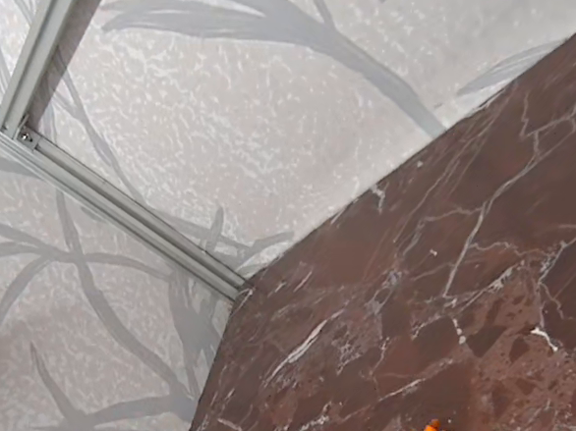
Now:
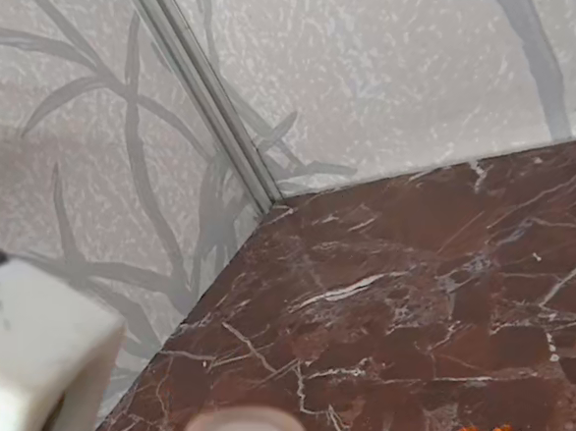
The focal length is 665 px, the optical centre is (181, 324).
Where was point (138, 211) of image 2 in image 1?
[118, 351]
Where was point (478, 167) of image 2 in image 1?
[378, 189]
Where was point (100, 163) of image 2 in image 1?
[70, 326]
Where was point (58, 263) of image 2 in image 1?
[61, 428]
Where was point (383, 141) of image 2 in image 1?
[301, 199]
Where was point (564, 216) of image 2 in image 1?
[447, 206]
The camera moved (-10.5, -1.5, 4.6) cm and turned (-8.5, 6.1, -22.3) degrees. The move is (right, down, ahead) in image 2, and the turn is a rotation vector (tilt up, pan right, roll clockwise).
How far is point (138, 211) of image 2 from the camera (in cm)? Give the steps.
Match in image 1: (118, 351)
Lens distortion: small, but non-square pixels can throw off triangulation
Depth by eye ≈ 84.5 cm
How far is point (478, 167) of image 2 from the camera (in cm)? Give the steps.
Match in image 1: (378, 189)
Lens distortion: small, but non-square pixels can throw off triangulation
Depth by eye ≈ 67.1 cm
